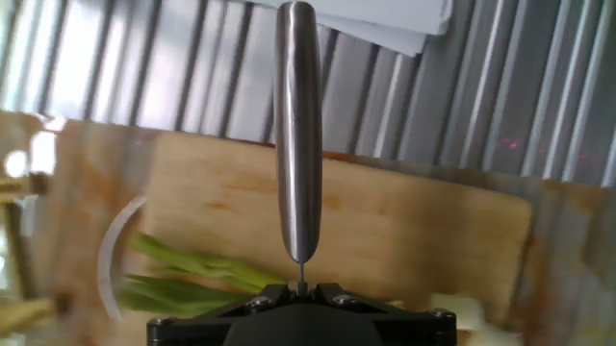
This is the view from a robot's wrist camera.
Is the point at (x=245, y=215) more than 15 cm from where the picture was taken? Write 1 for yes and 0 for no. 1
Quick one: depth of the point at (x=99, y=93) (cm)? I'd say 37.2 cm.
How far from the camera would you say the point at (x=74, y=164) is (cm)? Somewhere near 37.1 cm.
For this image, determine the depth of the point at (x=551, y=91). I need it in cm. Roughly 39.7 cm.
Along the viewing direction, how far away is the point at (x=60, y=176) (cm)? I'd estimate 37.0 cm.
